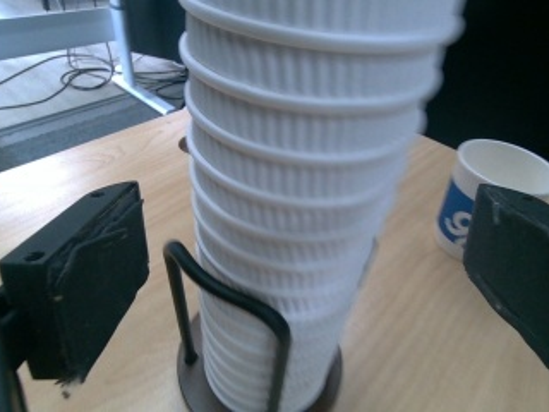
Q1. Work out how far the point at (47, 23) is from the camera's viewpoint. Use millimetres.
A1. The point at (47, 23) sits about 1525 mm away.

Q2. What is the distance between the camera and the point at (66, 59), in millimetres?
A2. Close to 2086 mm.

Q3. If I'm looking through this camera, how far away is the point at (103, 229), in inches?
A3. 3.0 in, roughly.

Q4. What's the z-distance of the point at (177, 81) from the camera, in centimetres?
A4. It's about 198.2 cm away.

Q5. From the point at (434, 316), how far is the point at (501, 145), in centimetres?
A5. My estimate is 16.4 cm.

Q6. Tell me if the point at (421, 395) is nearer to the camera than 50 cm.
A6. yep

